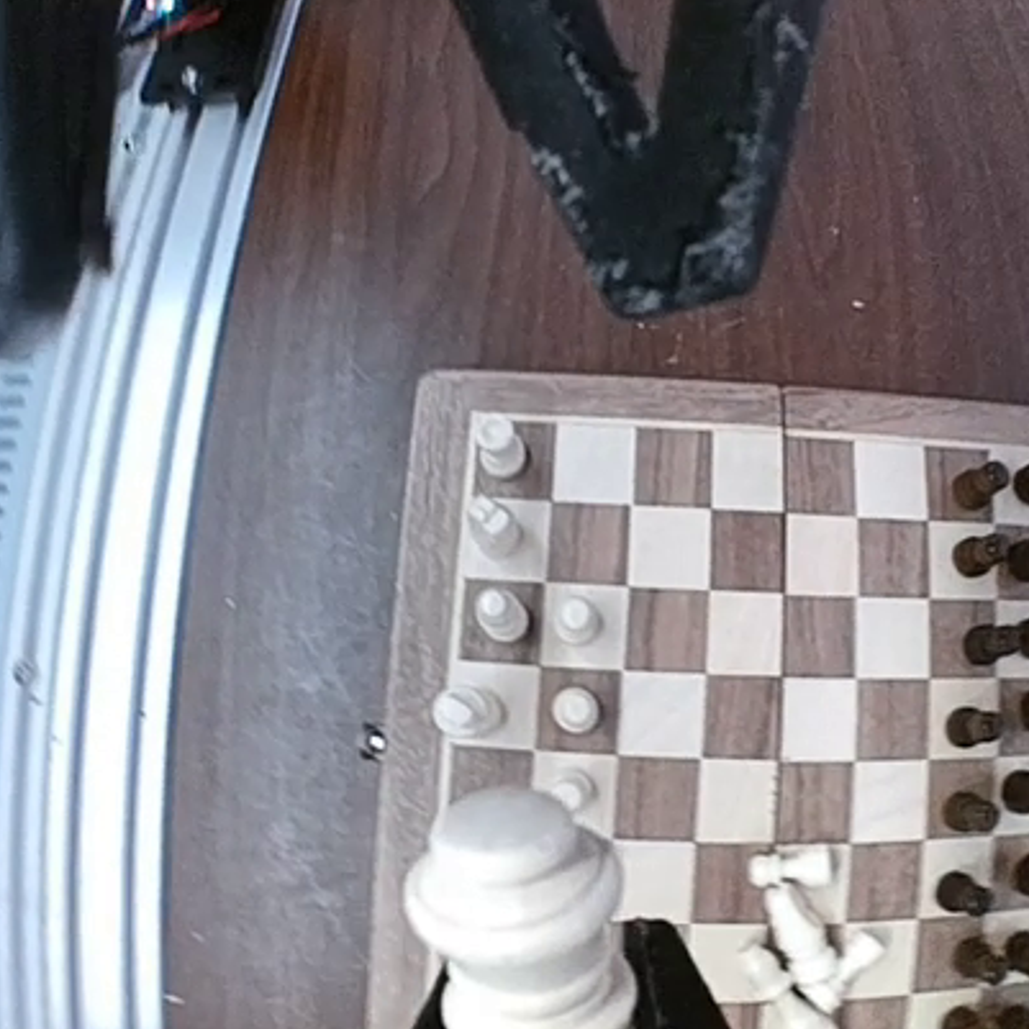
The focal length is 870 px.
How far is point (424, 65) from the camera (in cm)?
41.1
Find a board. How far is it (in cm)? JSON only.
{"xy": [755, 535], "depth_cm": 31.8}
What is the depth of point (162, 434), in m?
0.361
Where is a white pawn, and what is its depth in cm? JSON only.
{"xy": [499, 445], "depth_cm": 31.6}
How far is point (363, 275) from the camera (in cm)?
37.9
